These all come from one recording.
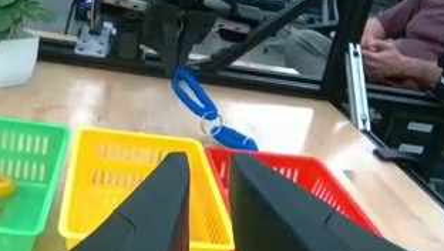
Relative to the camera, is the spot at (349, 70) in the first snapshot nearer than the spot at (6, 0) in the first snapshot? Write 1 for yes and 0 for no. 0
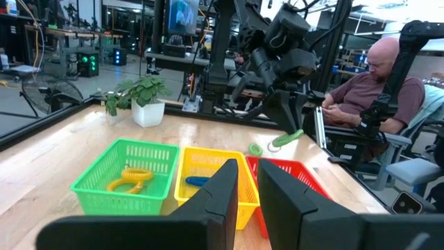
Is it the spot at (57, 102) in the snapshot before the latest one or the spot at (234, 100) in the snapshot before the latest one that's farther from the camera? The spot at (234, 100) in the snapshot before the latest one
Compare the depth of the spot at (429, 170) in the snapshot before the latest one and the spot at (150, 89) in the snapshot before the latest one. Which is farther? The spot at (429, 170) in the snapshot before the latest one
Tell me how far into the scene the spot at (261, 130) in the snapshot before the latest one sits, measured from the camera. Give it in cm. 64.3 cm
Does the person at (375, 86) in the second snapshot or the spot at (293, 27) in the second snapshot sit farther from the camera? The person at (375, 86) in the second snapshot
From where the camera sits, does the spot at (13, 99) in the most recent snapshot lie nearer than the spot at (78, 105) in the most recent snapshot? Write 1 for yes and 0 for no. 0
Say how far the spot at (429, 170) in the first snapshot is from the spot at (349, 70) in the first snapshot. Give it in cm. 28.2 cm
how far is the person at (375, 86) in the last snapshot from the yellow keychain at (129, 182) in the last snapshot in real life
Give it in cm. 133.7 cm
